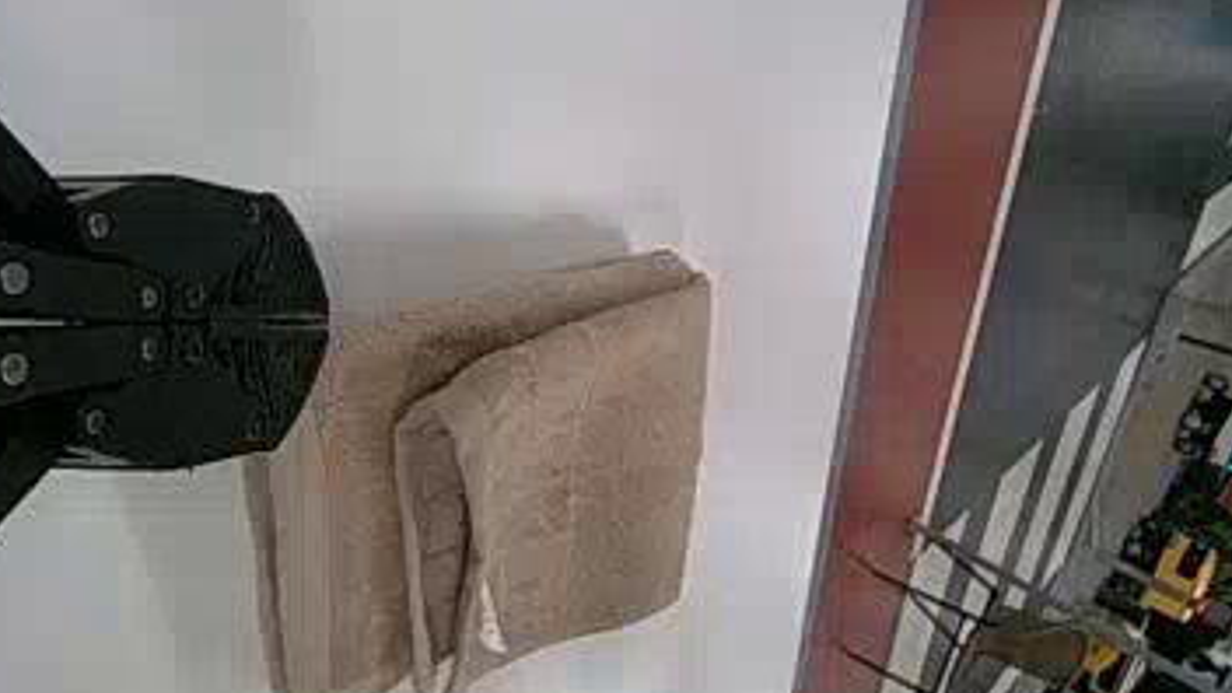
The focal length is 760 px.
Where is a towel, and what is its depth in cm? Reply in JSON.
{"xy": [470, 495], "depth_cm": 27.9}
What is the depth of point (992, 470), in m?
3.85
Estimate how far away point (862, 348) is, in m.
2.51
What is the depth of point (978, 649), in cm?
299.8
